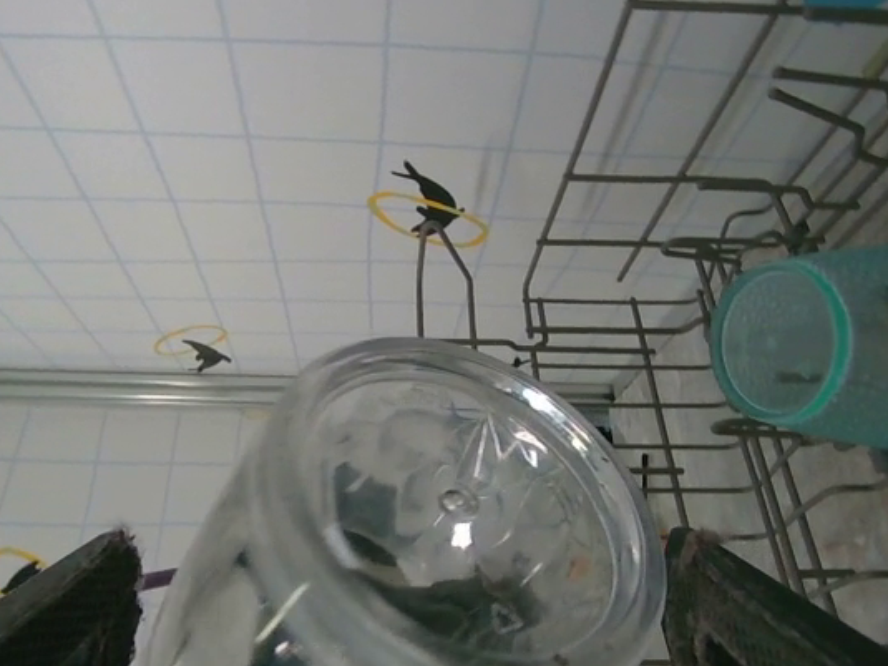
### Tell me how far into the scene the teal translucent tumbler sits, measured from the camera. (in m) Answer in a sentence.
I'd estimate 0.197 meters.

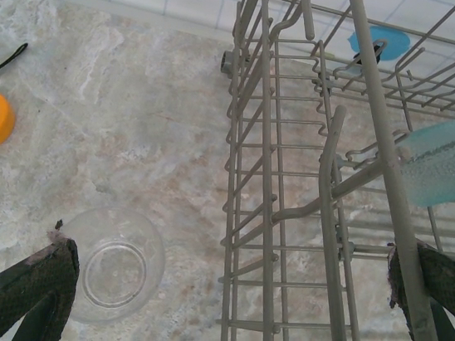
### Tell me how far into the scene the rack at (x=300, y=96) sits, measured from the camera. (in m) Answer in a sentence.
I'd estimate 0.411 meters.

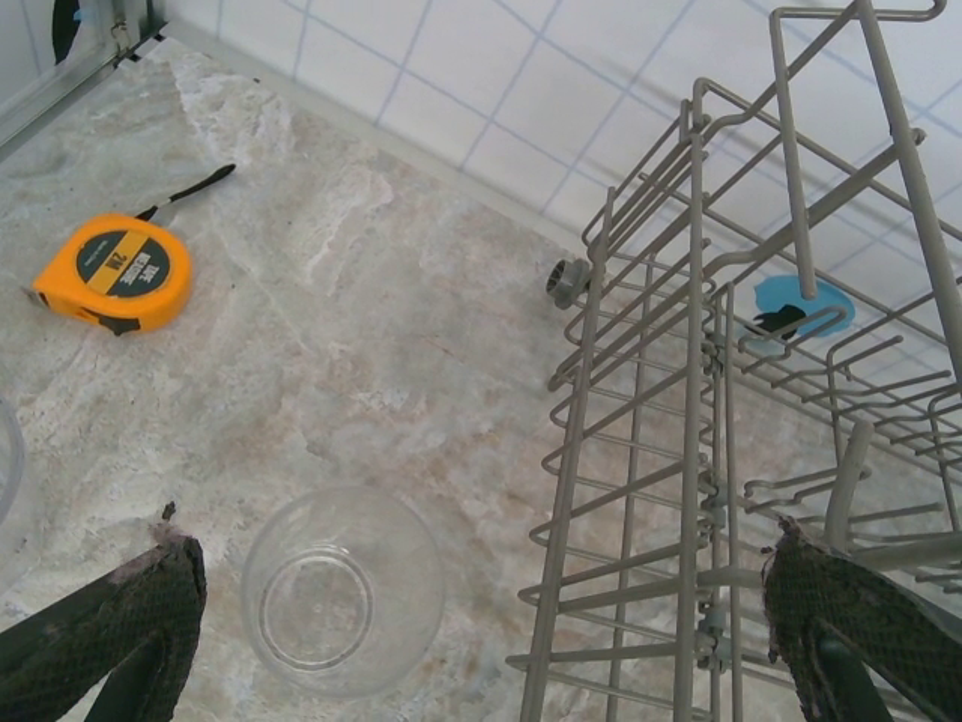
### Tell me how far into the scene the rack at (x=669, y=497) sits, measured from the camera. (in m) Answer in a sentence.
I'd estimate 0.374 meters.

